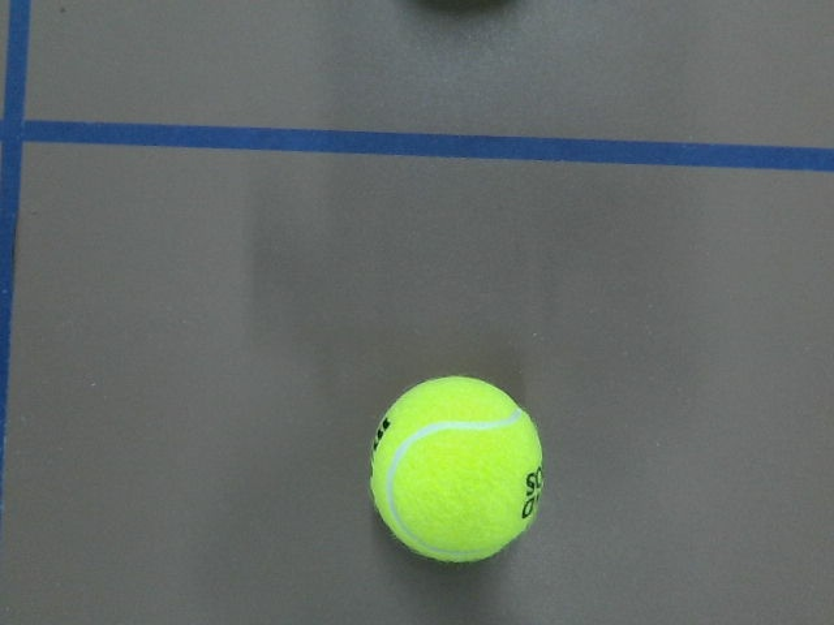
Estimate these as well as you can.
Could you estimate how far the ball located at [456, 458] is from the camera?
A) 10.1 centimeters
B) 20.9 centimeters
B) 20.9 centimeters
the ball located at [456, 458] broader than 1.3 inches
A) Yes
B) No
A) Yes
